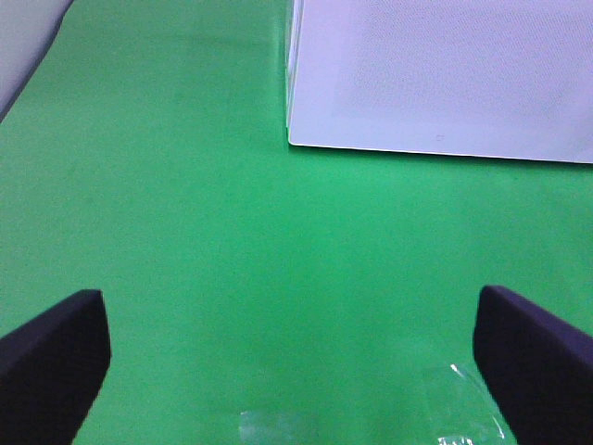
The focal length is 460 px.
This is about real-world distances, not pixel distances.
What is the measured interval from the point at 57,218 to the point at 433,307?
35.5cm

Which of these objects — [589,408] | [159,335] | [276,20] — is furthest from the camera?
[276,20]

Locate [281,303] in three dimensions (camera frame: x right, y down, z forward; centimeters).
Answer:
(-1.2, 8.6, 38.9)

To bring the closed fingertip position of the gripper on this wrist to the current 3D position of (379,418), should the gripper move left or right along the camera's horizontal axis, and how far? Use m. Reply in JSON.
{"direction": "right", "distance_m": 0.061}

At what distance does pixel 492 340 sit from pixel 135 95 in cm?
54.3

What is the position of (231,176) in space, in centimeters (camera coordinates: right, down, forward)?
(-6.8, -2.7, 48.5)

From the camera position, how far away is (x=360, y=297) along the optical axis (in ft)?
1.301

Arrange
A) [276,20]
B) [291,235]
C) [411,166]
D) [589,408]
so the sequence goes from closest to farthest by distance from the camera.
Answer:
[589,408] < [291,235] < [411,166] < [276,20]

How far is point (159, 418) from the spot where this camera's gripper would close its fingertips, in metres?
0.257

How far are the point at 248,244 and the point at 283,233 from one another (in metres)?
0.035

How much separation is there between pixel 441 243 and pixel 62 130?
428 millimetres

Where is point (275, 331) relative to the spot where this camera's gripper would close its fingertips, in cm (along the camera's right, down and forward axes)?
(-1.6, 7.3, 25.2)

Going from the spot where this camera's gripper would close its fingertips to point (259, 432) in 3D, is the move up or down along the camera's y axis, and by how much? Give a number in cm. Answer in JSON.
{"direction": "down", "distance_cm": 13.0}

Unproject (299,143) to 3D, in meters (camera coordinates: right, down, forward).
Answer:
(0.005, -0.064, 0.497)

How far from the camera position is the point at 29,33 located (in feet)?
1.970

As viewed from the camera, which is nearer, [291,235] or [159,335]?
[159,335]

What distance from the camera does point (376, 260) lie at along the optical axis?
16.64 inches

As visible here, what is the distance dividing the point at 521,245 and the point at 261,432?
0.293 m

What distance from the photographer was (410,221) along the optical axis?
0.456 meters

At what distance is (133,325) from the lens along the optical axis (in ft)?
1.219

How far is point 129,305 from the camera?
0.383 m

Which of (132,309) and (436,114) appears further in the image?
(436,114)

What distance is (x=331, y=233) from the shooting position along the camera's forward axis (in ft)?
1.448

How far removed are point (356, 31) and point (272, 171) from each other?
0.166m

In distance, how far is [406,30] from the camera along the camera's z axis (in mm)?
404

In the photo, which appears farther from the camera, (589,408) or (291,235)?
(291,235)

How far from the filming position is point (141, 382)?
0.343 m
